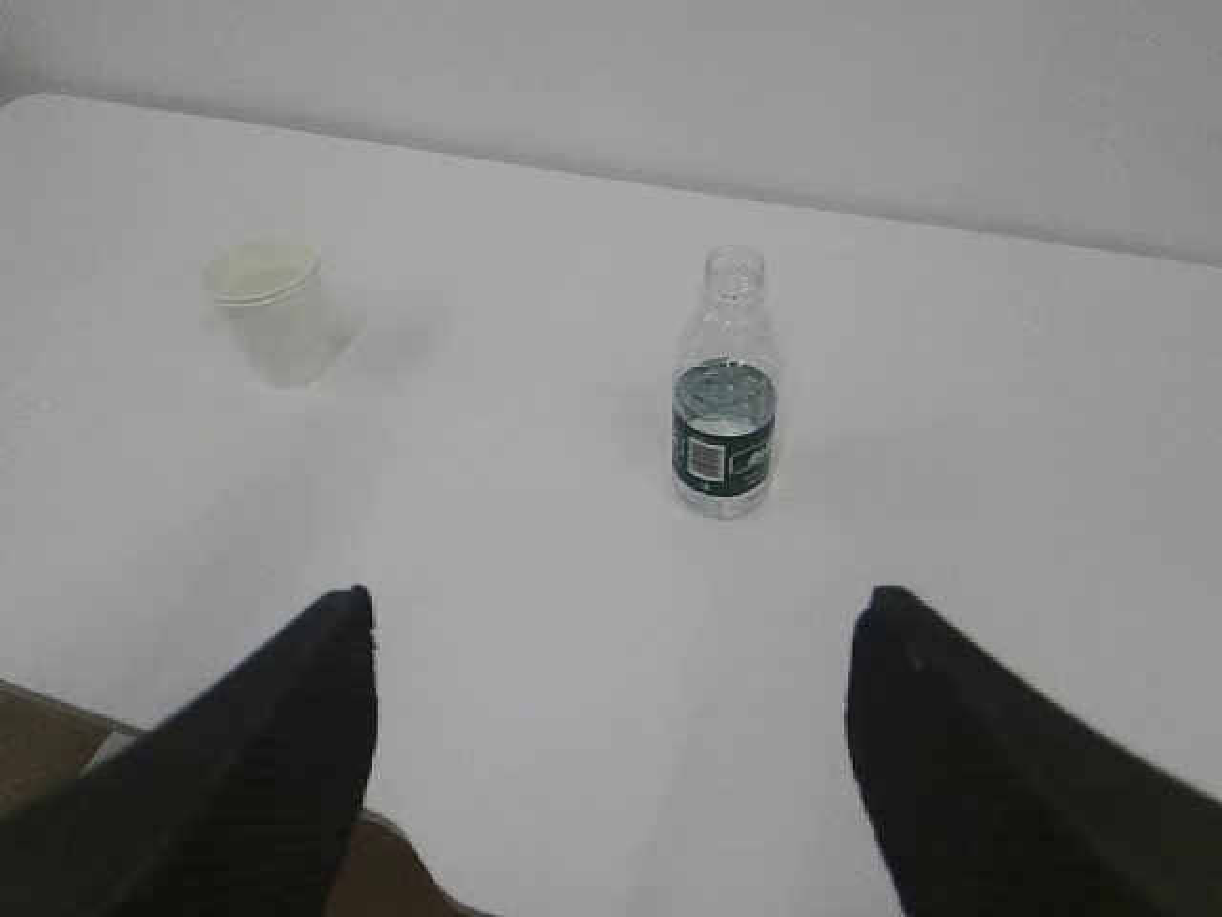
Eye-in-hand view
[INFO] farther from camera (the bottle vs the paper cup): The paper cup
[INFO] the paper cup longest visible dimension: 0.101 meters
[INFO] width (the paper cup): 0.068 meters
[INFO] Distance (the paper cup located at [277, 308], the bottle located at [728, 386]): 0.308 meters
